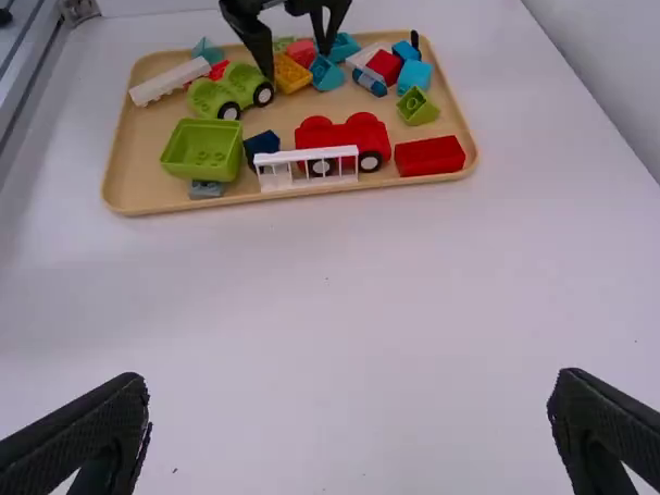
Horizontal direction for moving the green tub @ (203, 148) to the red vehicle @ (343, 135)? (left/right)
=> right
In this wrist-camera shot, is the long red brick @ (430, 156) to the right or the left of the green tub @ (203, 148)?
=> right
